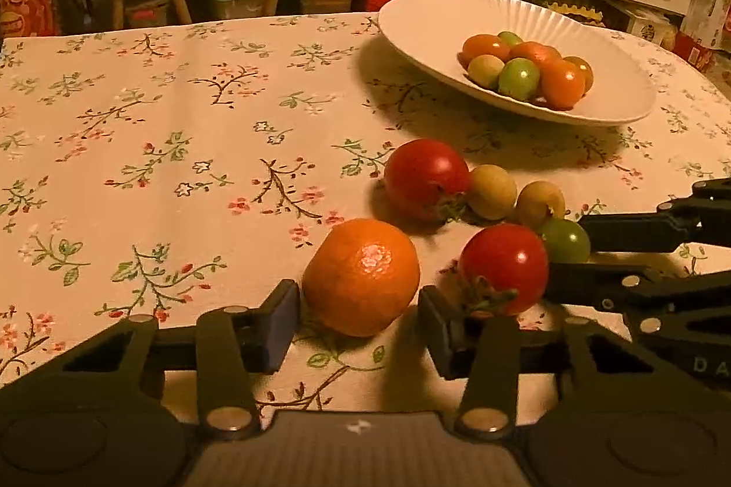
Distance, the green tomato at (518, 82) to the red tomato at (505, 256), in cm? No need to be exact. approximately 15 cm
Is the orange fruit at (359, 282) small enough across to fit a 4.7 cm opening? yes
In the actual world, the white plate at (428, 27) is how far from the orange fruit at (359, 282), in cm? No need to be exact. approximately 25 cm
Of the white plate and the green tomato at (518, 82), which has the smaller depth? the green tomato
What's the camera's distance to the floral cloth at (168, 174), in cm? No need to be exact. approximately 21 cm
